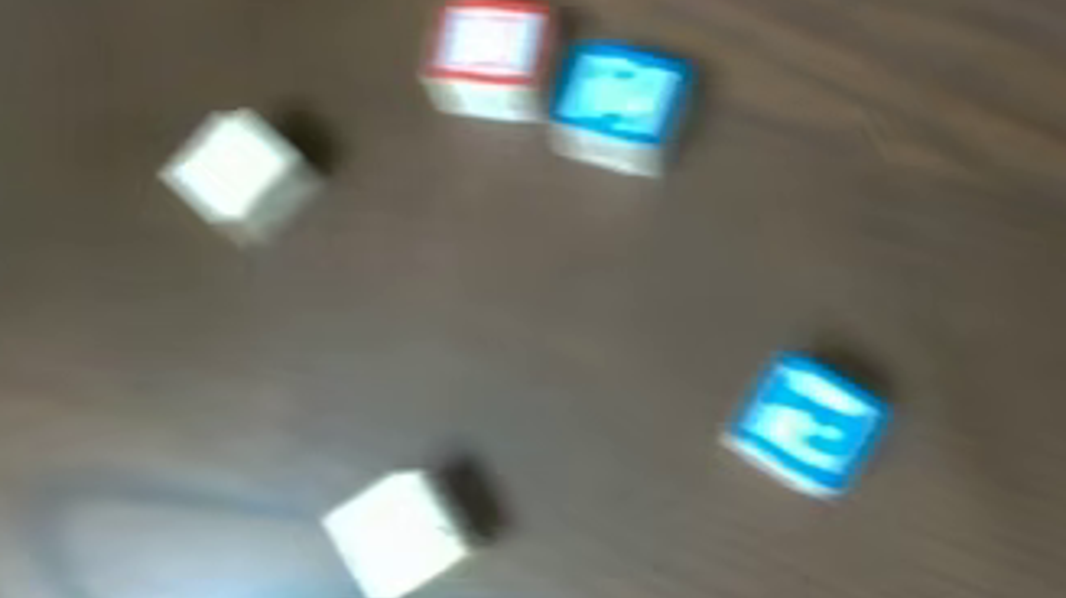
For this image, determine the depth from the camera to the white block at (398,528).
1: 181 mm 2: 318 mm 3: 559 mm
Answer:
2: 318 mm
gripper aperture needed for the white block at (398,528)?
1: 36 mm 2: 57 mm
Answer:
1: 36 mm
